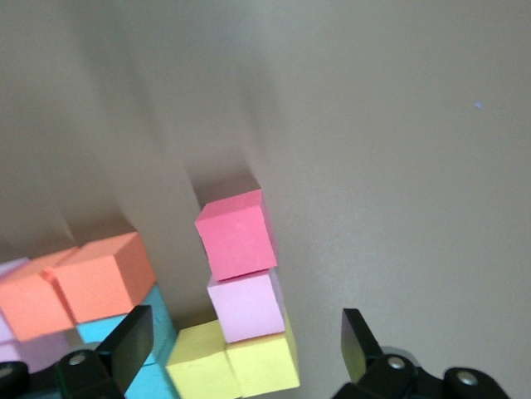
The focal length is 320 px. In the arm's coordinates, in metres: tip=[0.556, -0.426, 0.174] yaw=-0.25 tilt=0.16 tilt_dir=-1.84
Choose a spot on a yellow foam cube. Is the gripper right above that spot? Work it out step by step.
Yellow foam cube: pixel (197, 366)
Where the gripper would land: (256, 240)
Offset right in the image ≈ -0.062 m
Offset up in the image ≈ -0.132 m
Image right, in the arm's axes = (cos(yaw), sin(yaw)) = (cos(-0.25), sin(-0.25)) = (0.969, -0.247)
Image up, in the arm's axes = (-sin(yaw), cos(yaw)) = (0.247, 0.969)
Move = offset right · image right + offset up · image up = -0.062 · (0.969, -0.247) + (-0.132) · (0.247, 0.969) = (-0.093, -0.113) m
Goal = tip + move = (0.556, -0.426) + (-0.093, -0.113) = (0.463, -0.539) m
Length of the move = √((-0.093)² + (-0.113)²) = 0.146 m
Lined up (within 0.02 m)? 0.146 ≥ 0.02, so no
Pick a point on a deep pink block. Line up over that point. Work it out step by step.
Deep pink block: pixel (235, 229)
Where the gripper would land: (256, 240)
Offset right in the image ≈ -0.017 m
Offset up in the image ≈ 0.011 m
Image right, in the arm's axes = (cos(yaw), sin(yaw)) = (cos(-0.25), sin(-0.25)) = (0.969, -0.247)
Image up, in the arm's axes = (-sin(yaw), cos(yaw)) = (0.247, 0.969)
Move = offset right · image right + offset up · image up = -0.017 · (0.969, -0.247) + 0.011 · (0.247, 0.969) = (-0.014, 0.015) m
Goal = tip + move = (0.556, -0.426) + (-0.014, 0.015) = (0.542, -0.411) m
Length of the move = √((-0.014)² + 0.015²) = 0.021 m
Lined up to begin with (within 0.02 m)? 0.021 ≥ 0.02, so no
